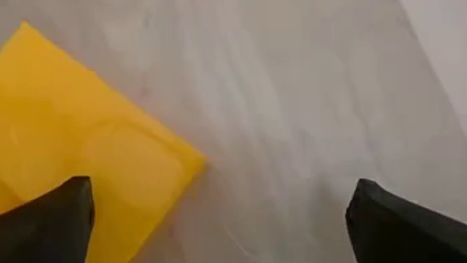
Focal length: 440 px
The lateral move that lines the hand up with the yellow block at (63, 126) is 4.0 cm to the left.
